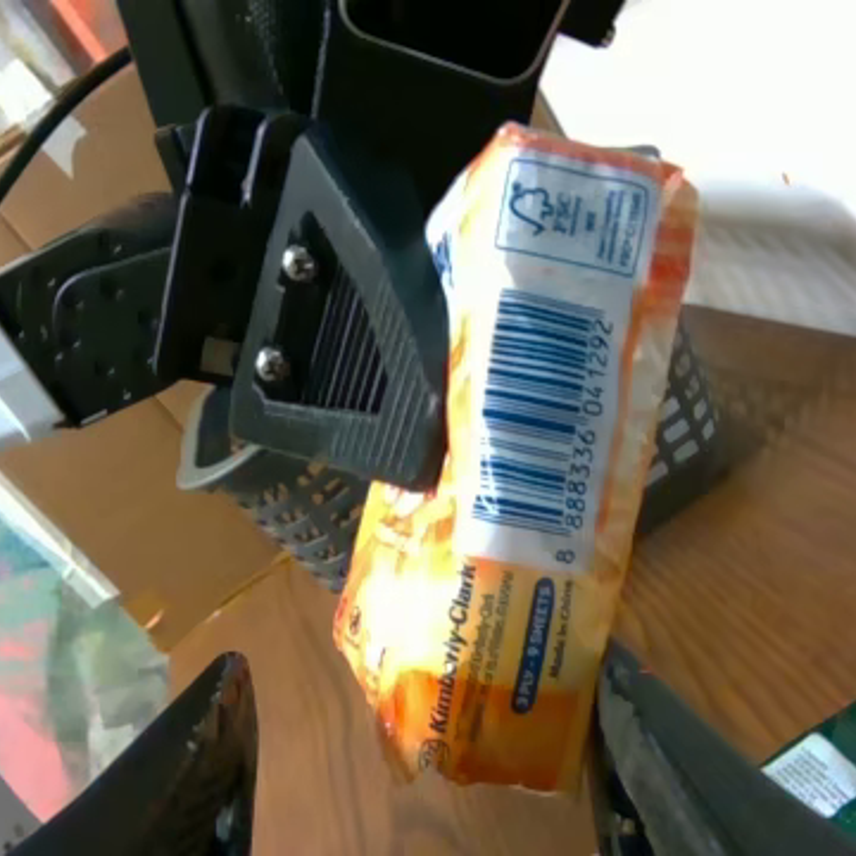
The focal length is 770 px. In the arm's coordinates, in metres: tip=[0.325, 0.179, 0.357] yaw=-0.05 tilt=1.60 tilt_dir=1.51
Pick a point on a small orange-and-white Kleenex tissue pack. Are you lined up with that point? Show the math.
Small orange-and-white Kleenex tissue pack: pixel (476, 614)
Where the gripper would land if lowered vertically: (396, 708)
Error right in the image ≈ 0.015 m
Error up in the image ≈ 0.001 m
Image right, in the arm's axes = (cos(yaw), sin(yaw)) = (cos(-0.05), sin(-0.05)) = (0.999, -0.050)
Image up, in the arm's axes = (-sin(yaw), cos(yaw)) = (0.050, 0.999)
Move = error right · image right + error up · image up = 0.015 · (0.999, -0.050) + 0.001 · (0.050, 0.999) = (0.015, 0.000) m
Target = tip + move = (0.325, 0.179) + (0.015, 0.000) = (0.340, 0.179) m
Distance to move = √(0.015² + 0.000²) = 0.015 m
Lined up (within 0.02 m)? 0.015 < 0.02, so yes
